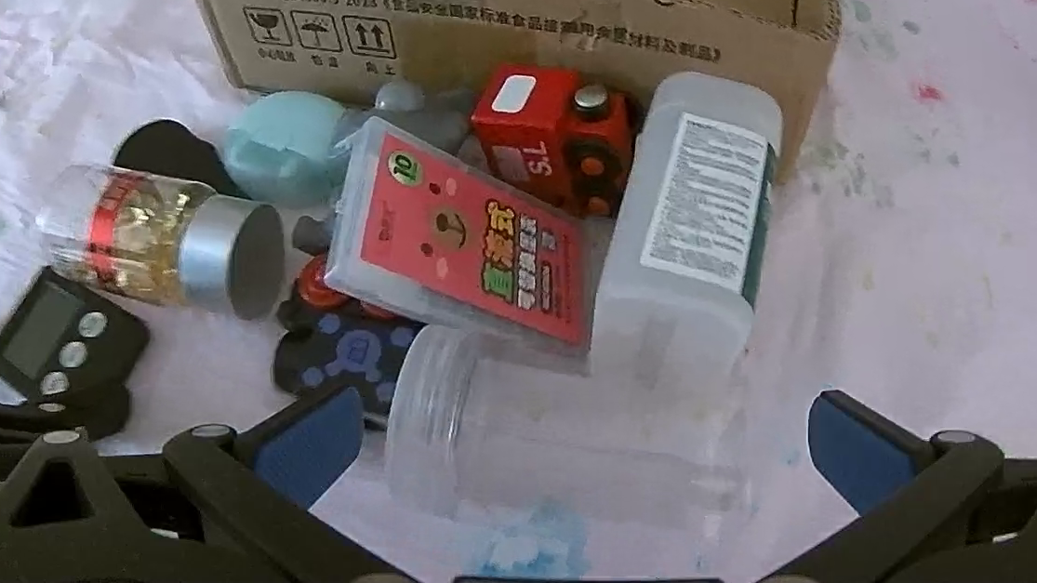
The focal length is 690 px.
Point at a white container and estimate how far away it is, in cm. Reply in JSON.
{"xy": [675, 297], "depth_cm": 16.9}
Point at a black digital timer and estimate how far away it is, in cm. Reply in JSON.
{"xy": [65, 342], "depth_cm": 19.9}
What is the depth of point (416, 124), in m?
0.220
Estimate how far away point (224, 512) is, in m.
0.066
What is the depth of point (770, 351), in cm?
22.5
